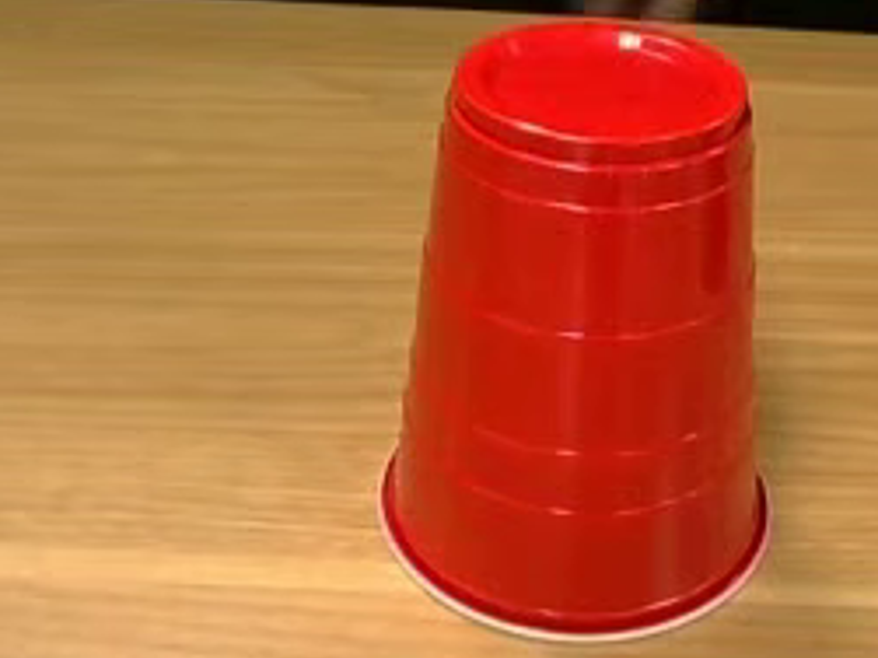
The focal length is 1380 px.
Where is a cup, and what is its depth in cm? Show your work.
Position in the image: (571, 491)
Opposite edges: (573, 22), (573, 638)
Size in the image = 638 − 22 = 616 px
Physical size ≈ 13.4 cm
Depth = focal length × physical size / size in the image = 1380 × 13.4 / 616 = 30.0 cm
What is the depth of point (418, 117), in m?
0.515
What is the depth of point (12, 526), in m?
0.317
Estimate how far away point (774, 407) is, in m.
0.374
